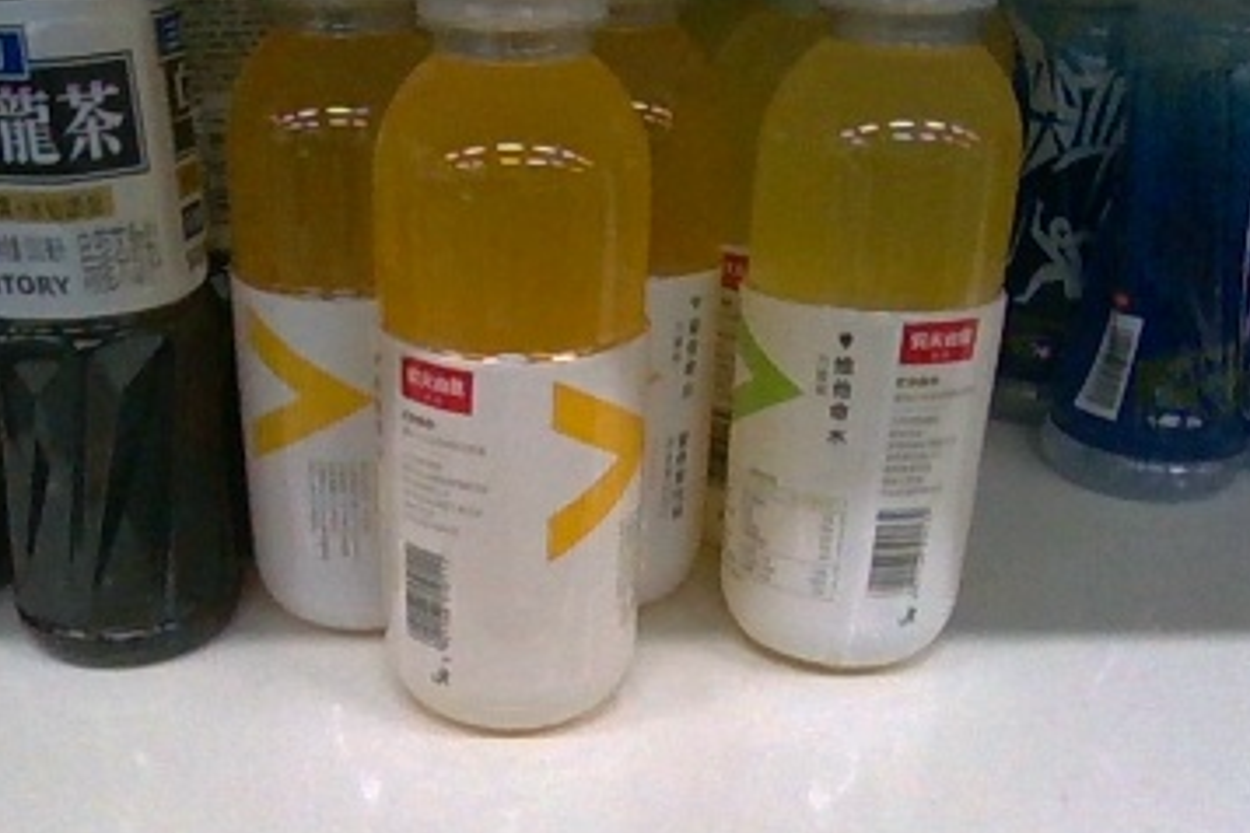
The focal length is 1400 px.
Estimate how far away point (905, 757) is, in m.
0.35
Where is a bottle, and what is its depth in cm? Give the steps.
Position in the image: (509, 162)
Edges: (386, 327), (642, 327)
Size in the image = 642 - 386 = 256 px
Real size ≈ 5.8 cm
Depth = focal length * real size / size in the image = 1400 * 5.8 / 256 = 31.7 cm
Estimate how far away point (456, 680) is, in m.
0.35
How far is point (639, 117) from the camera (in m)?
0.34
